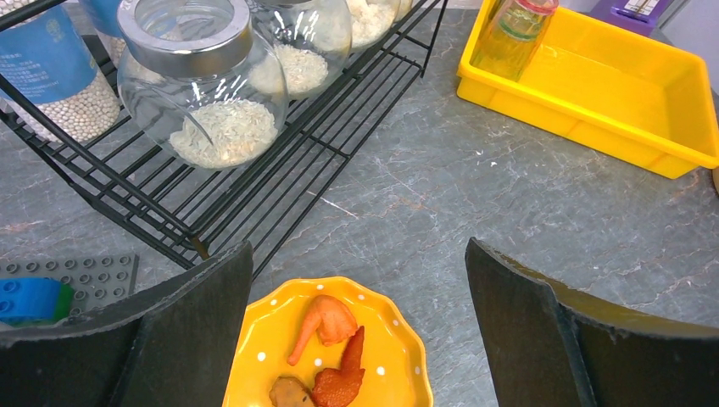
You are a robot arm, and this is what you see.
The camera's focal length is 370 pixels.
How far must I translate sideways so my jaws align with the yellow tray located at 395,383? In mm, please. Probably 30mm right.
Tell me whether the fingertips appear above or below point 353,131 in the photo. The fingertips appear below point 353,131 in the photo.
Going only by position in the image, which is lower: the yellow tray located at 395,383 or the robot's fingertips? The yellow tray located at 395,383 is lower in the image.
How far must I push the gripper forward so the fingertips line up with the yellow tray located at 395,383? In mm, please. Approx. 8mm.
